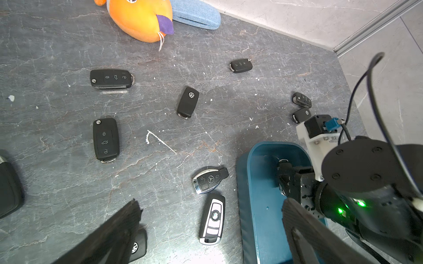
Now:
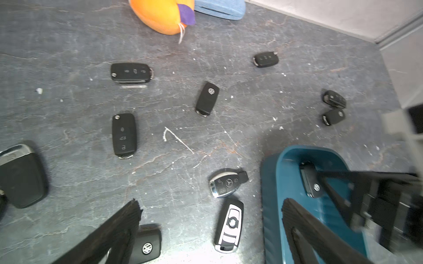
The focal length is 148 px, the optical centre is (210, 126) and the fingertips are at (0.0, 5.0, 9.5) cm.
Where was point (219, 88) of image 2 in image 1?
[198, 92]
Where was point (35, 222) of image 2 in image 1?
[10, 233]
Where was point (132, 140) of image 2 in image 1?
[114, 144]
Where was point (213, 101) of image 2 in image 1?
[193, 104]
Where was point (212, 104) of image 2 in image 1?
[193, 107]
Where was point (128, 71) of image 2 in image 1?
[108, 77]
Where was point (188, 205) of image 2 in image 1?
[172, 203]
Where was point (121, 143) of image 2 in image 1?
[103, 147]
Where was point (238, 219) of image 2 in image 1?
[220, 212]
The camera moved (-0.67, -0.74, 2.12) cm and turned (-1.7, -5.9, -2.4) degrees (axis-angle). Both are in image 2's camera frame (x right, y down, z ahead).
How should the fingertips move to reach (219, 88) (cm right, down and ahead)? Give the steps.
In image 1: (198, 92)
Lens distortion: small
With the camera's turn undone = (198, 92) rotated by (1.7, 5.9, 2.4) degrees = (215, 87)
Parallax in x = 215 - 219 = -4 px, too small to triangulate
Depth: about 30.9 cm
Right of the camera: about 1.7 cm
Down from the camera: about -7.5 cm
Offset = (right, down, depth) - fingertips = (1.7, -7.5, 30.9) - (0.0, 5.0, 9.5) = (1.7, -12.5, 21.4) cm
Between the fingers? no
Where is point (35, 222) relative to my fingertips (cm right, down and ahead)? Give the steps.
In image 1: (10, 233)
Lens distortion: small
With the camera's turn undone = (10, 233) rotated by (1.7, 5.9, 2.4) degrees = (47, 207)
Parallax in y = 207 - 222 = -15 px
Pixels from centre = 207 - 126 = 81 px
Depth = (focal length * move down - pixels from centre * move ahead) / parallax = (148 * (-0.74) - 81 * 2.12) / (-15) = (-109.52 - 171.72) / (-15) = -281.24 / (-15) = 18.7 cm
Right of the camera: about -22.2 cm
Down from the camera: about 11.3 cm
Offset = (right, down, depth) - fingertips = (-22.2, 11.3, 18.7) - (0.0, 5.0, 9.5) = (-22.2, 6.3, 9.2) cm
Between the fingers? no
